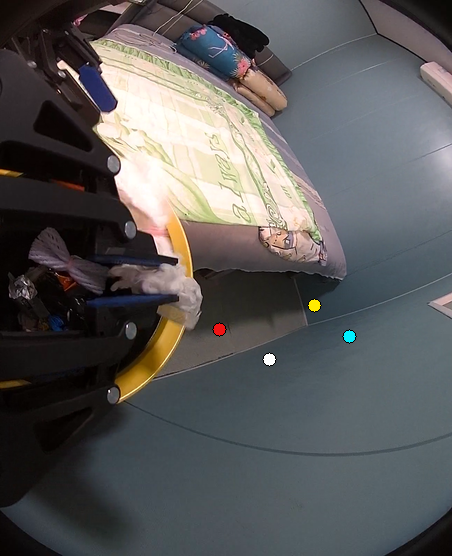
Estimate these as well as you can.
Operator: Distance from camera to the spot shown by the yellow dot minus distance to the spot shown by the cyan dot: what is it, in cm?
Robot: 99.6 cm
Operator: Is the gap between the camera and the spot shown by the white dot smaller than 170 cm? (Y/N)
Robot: Y
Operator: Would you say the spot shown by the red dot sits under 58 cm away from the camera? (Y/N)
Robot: N
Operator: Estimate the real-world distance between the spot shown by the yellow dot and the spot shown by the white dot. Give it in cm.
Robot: 110.2 cm
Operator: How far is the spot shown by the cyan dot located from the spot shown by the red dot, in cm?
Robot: 57.8 cm
